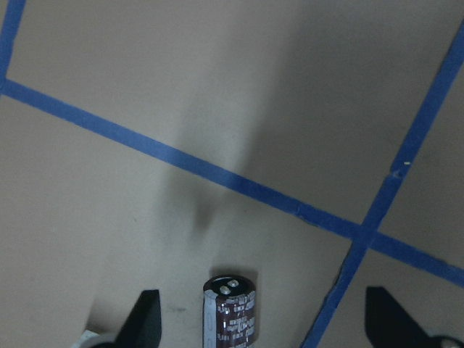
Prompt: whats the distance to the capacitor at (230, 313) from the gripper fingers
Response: 1.2 inches

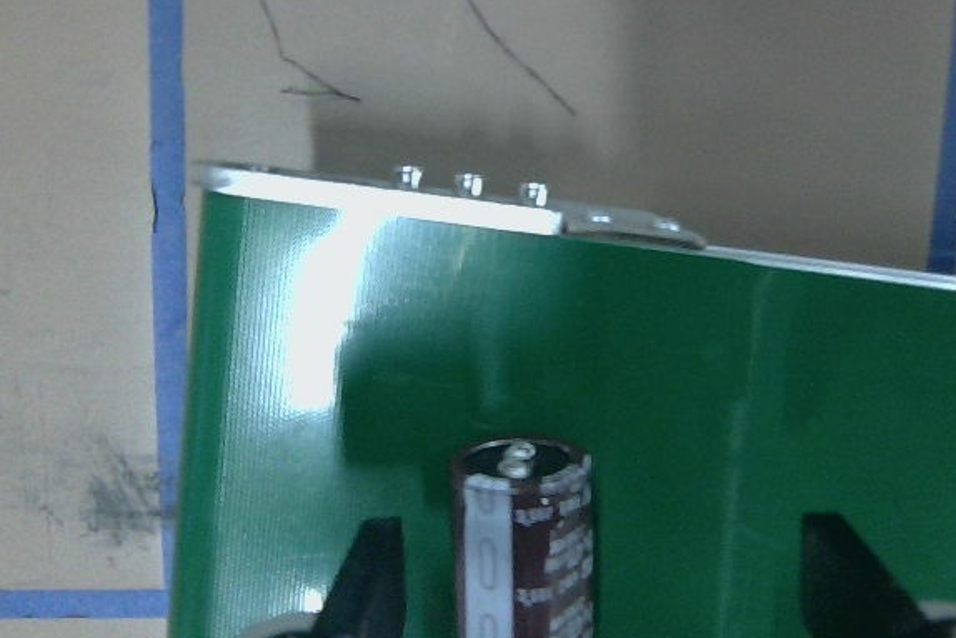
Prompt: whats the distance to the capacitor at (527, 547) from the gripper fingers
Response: 0.6 inches

